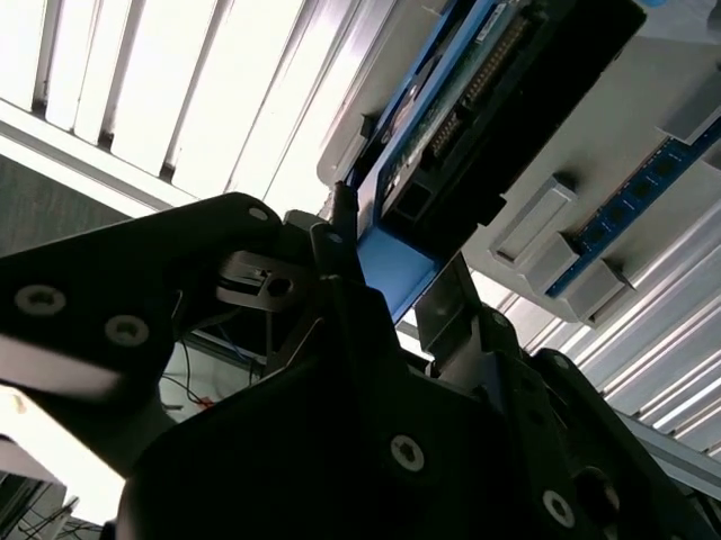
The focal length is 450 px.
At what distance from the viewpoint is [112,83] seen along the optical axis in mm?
250

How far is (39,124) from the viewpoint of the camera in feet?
0.87

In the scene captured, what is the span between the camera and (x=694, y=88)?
0.731ft

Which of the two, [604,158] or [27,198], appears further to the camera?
[27,198]

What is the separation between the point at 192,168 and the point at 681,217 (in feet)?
0.98

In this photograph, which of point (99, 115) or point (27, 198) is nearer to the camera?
point (99, 115)

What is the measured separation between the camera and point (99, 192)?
284 millimetres

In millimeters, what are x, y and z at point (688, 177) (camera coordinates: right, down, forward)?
(186, -51, 249)

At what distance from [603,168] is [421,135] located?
17.8 centimetres

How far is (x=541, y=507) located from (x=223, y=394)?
1.42 metres

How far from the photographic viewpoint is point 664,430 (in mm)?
364

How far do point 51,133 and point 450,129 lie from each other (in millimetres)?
269

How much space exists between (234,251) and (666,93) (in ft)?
0.79

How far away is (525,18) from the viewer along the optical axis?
0.09 meters

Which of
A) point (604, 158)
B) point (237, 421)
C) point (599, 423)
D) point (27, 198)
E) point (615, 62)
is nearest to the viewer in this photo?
point (237, 421)

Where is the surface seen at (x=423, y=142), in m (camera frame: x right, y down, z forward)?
(0.016, -0.032, 0.112)

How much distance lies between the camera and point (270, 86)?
24.6 cm

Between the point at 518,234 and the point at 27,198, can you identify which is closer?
the point at 518,234

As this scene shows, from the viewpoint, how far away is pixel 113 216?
1.23 meters

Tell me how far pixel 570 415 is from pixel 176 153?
0.836 ft

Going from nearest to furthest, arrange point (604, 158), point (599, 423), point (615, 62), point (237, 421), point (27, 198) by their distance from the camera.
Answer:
point (237, 421) < point (599, 423) < point (615, 62) < point (604, 158) < point (27, 198)

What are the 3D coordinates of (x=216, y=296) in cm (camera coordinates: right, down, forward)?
(-3.2, 0.7, 10.1)

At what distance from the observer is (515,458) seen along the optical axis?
0.236 feet
